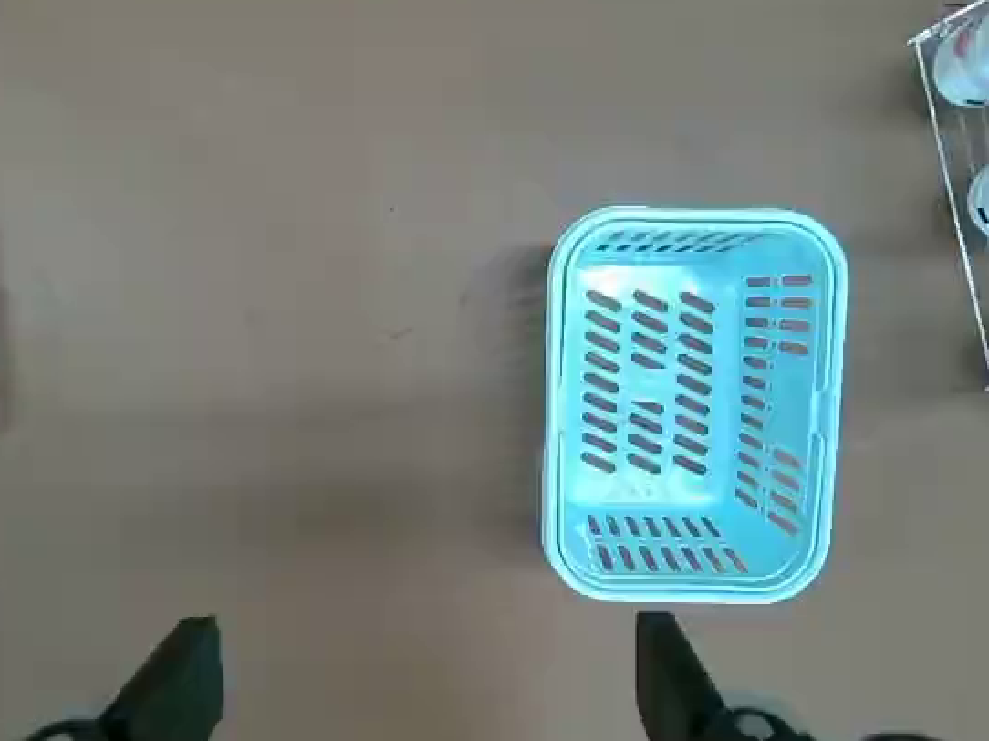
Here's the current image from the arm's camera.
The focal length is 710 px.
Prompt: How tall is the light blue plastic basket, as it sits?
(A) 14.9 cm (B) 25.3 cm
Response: A

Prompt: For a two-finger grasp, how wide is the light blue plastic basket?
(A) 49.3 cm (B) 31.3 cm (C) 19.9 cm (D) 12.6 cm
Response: C

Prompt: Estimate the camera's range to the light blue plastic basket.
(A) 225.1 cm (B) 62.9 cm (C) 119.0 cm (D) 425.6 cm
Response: B

